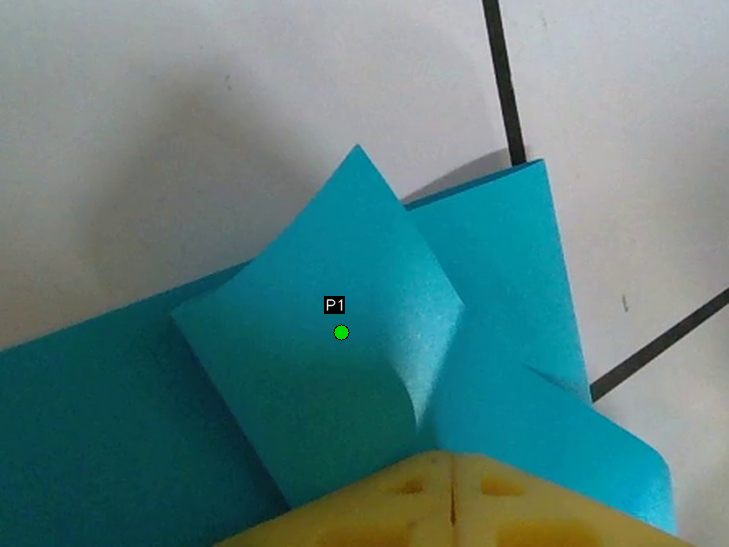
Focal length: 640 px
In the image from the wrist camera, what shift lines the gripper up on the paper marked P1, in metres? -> 0.013m to the left, 0.028m up
